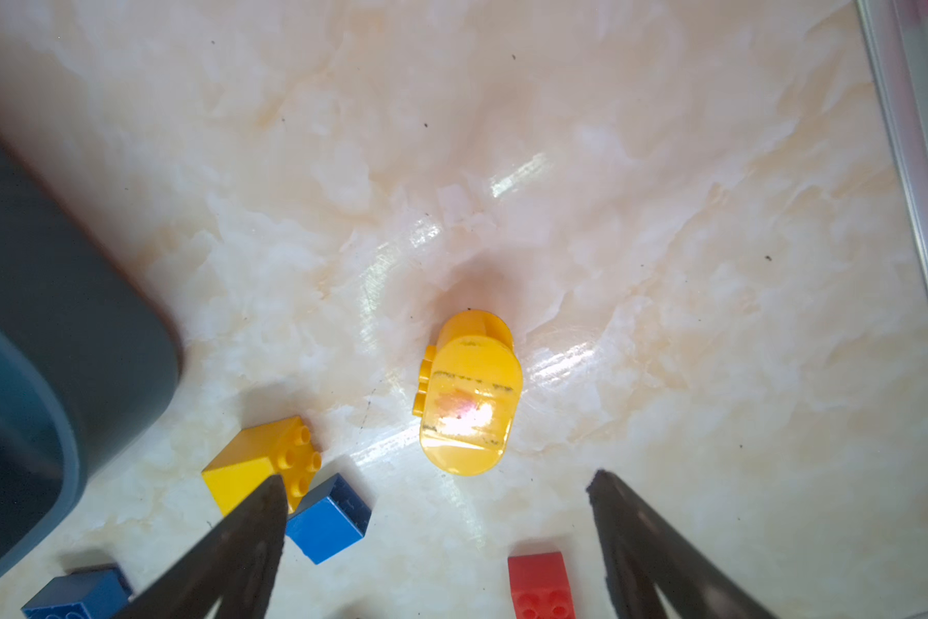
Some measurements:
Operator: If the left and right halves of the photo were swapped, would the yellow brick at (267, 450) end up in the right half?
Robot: Yes
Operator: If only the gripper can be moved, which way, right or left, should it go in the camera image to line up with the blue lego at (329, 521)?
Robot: Left
